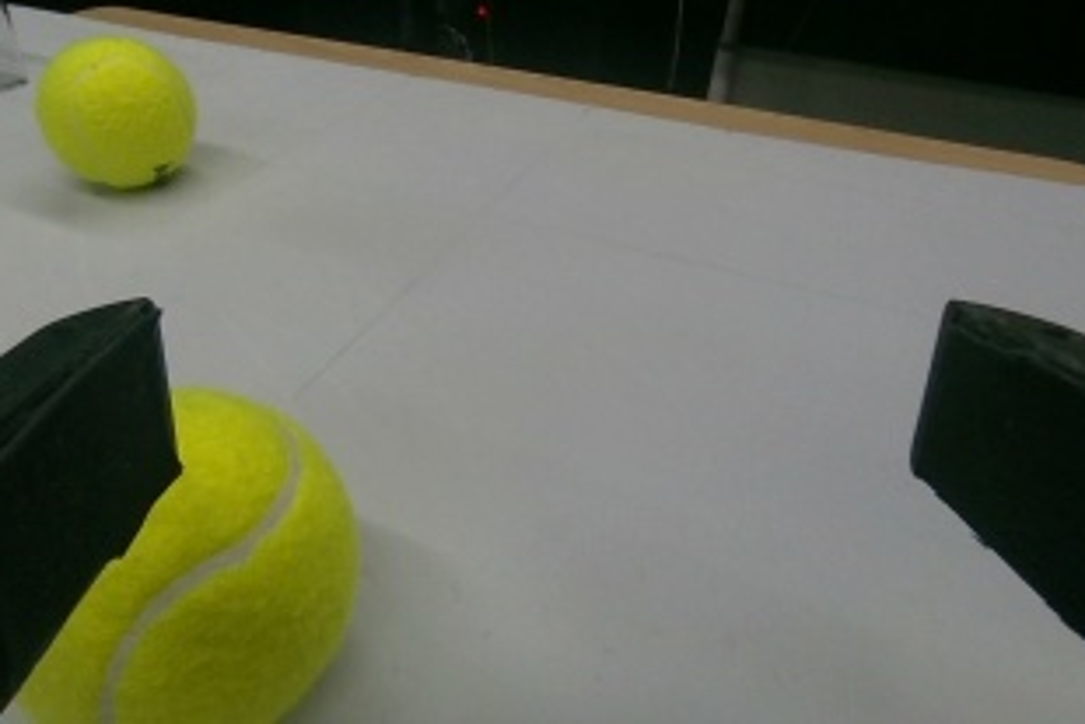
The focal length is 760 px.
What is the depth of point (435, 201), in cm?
34.1
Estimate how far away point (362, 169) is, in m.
0.368
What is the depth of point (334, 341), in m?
0.255
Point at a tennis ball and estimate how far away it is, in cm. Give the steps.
Location: (117, 99)
Edge pixels: (115, 36), (115, 187)
Size in pixels = 187 - 36 = 151 px
Real size: about 6.3 cm
Distance = focal length * real size / size in pixels = 760 * 6.3 / 151 = 31.7 cm
